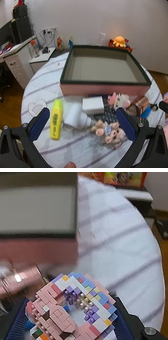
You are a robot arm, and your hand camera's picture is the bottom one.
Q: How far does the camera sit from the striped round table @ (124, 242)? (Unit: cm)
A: 25.4 cm
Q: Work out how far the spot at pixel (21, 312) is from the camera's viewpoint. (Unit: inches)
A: 3.7 in
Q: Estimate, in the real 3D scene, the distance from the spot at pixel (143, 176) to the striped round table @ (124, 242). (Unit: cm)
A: 90.8 cm
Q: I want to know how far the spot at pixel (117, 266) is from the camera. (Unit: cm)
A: 22.5 cm
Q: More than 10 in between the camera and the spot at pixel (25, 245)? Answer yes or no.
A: no
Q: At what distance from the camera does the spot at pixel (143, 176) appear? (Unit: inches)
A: 36.8 in
